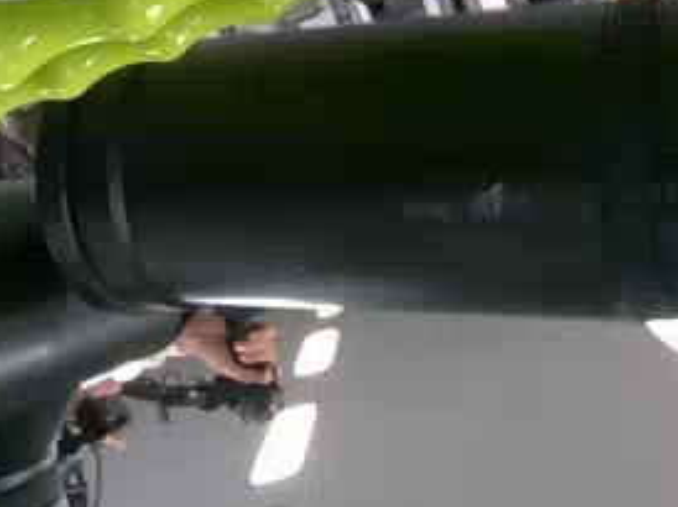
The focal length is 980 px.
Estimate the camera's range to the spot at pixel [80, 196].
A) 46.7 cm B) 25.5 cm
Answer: B)
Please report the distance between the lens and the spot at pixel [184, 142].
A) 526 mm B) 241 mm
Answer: B)
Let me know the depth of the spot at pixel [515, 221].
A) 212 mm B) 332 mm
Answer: A)
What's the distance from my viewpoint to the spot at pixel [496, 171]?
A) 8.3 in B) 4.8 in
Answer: A)
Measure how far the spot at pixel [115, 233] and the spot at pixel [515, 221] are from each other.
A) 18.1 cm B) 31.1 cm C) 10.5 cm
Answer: C)
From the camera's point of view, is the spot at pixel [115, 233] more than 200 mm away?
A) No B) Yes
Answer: B)
